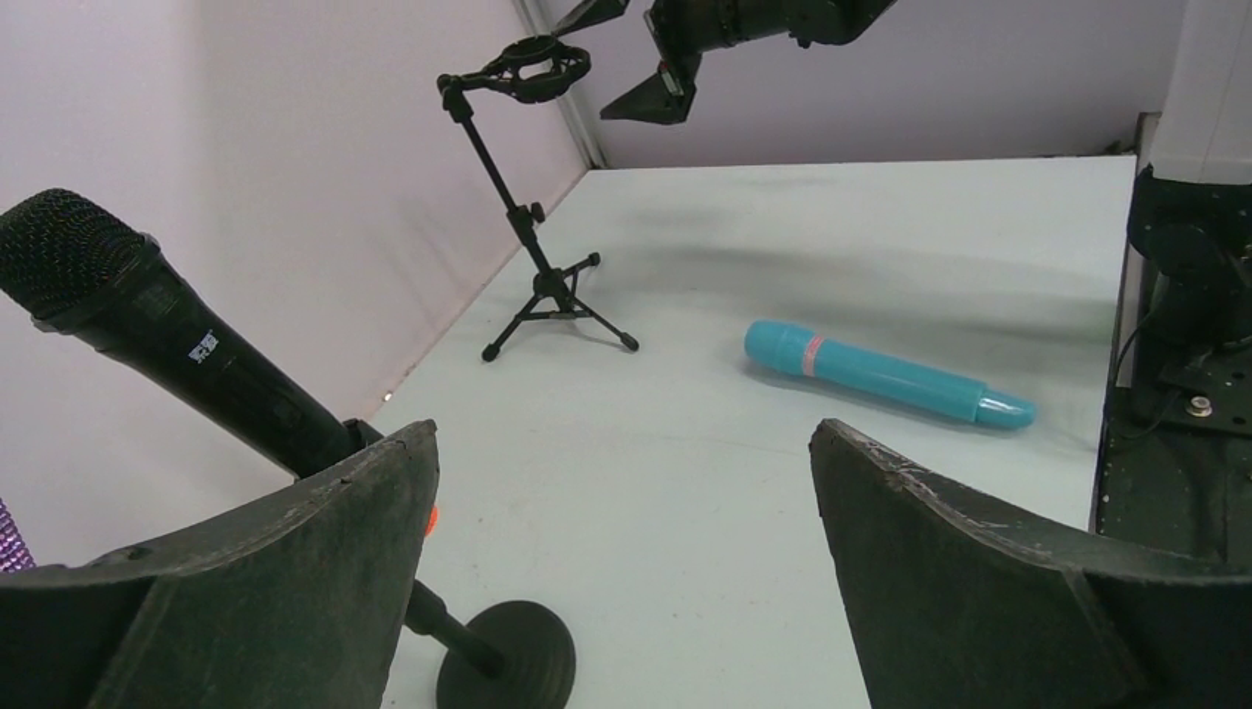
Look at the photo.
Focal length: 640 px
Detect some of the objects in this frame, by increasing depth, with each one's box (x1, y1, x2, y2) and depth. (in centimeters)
- black microphone: [0, 189, 363, 479]; 22.8 cm
- black microphone stand: [344, 419, 576, 709]; 47.0 cm
- teal marker: [744, 321, 1035, 430]; 56.7 cm
- black tripod stand: [438, 35, 639, 362]; 72.6 cm

